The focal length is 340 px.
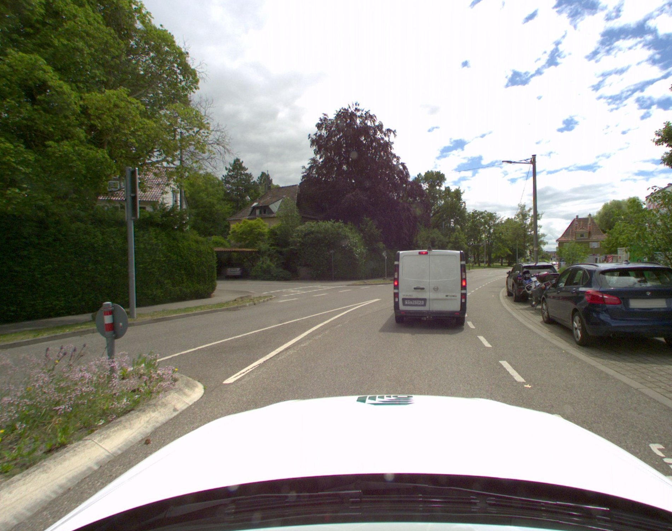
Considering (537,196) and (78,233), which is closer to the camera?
(78,233)

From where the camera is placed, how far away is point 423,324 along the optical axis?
8753 millimetres

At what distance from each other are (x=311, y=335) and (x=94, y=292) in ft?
33.3

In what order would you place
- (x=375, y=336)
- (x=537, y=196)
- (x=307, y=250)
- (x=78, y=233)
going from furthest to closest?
(x=307, y=250) > (x=537, y=196) > (x=78, y=233) > (x=375, y=336)

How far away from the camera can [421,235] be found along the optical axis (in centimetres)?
5105

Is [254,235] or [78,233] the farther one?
[254,235]

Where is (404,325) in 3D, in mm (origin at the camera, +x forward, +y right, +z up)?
(8601, 1787, -1503)

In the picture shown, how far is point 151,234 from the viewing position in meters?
15.7

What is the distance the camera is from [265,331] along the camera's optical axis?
27.4 ft

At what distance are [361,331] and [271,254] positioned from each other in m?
30.3

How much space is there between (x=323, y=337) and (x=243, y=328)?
244cm

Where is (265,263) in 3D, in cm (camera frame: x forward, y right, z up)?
(3248, -616, 15)

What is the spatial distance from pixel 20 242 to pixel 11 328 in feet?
9.02

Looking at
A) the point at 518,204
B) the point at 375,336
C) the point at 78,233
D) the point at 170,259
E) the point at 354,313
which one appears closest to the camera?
the point at 375,336

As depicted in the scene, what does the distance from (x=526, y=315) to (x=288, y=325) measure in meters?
7.01

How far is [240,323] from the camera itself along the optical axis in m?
9.77

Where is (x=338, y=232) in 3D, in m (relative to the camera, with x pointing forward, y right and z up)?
(32.90, 0.47, 3.10)

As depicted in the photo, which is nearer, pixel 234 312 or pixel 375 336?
pixel 375 336

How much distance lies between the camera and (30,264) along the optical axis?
12.1 meters

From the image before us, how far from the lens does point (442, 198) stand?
65.0m

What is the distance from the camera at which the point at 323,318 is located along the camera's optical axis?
390 inches

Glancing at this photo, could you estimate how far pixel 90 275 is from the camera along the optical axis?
13.6 m

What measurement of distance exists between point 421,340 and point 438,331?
112cm
